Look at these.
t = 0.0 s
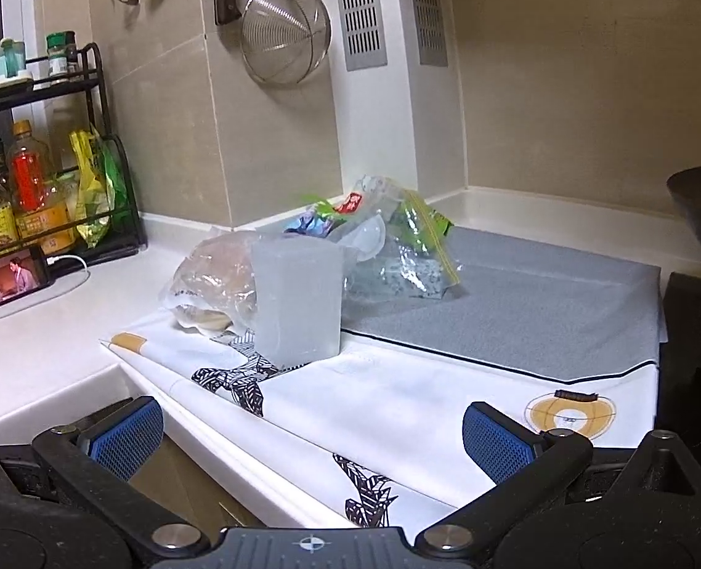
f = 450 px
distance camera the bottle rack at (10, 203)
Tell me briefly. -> About 0.640 m.
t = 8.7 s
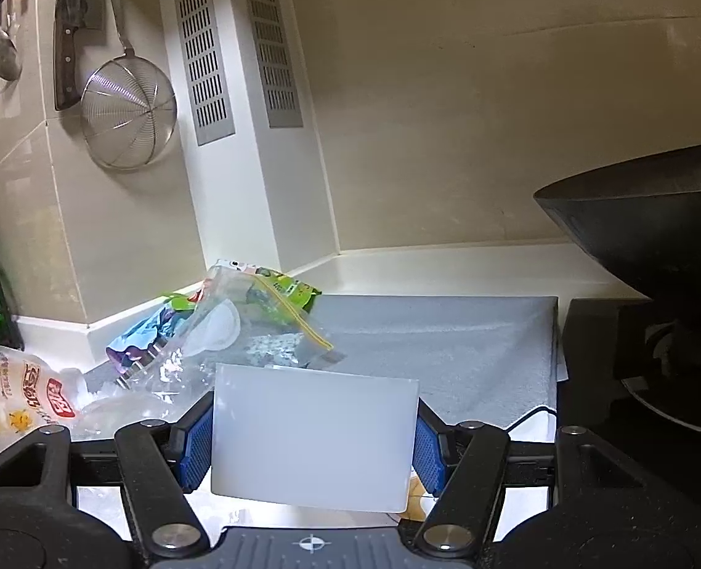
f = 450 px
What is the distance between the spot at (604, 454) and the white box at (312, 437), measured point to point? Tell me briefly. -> Roughly 0.073 m in a straight line.
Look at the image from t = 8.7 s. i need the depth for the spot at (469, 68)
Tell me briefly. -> Roughly 0.568 m.
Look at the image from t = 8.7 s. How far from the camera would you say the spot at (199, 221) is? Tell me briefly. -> 0.690 m.
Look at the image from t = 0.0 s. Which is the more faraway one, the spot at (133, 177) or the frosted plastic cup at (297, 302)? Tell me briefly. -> The spot at (133, 177) is further.
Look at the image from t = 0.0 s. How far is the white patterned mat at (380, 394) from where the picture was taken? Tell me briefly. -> Approximately 0.327 m.
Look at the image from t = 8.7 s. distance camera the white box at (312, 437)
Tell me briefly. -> Around 0.117 m.
